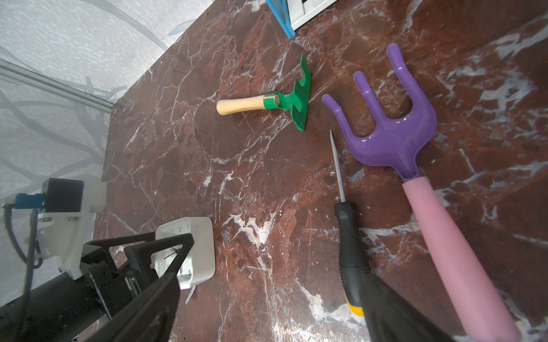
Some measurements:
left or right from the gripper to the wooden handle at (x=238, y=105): left
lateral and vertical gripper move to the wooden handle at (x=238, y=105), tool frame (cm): left 4, up 4
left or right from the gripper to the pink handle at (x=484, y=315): right
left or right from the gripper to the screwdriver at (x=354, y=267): right
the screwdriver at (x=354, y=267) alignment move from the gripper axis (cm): right 7, down 5
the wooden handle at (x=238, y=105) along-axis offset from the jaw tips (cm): 23
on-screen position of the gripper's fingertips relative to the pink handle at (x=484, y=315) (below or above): above
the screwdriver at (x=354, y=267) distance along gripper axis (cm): 5
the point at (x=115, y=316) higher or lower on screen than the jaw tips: lower
